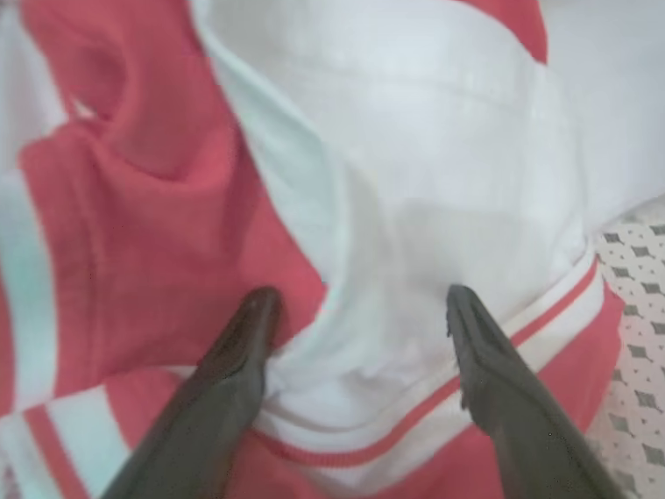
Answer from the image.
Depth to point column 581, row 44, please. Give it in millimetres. 147 millimetres
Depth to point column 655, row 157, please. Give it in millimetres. 168 millimetres
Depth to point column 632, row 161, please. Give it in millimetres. 171 millimetres
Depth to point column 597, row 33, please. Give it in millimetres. 144 millimetres
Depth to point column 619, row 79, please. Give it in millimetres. 154 millimetres
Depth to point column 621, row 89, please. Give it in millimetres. 156 millimetres
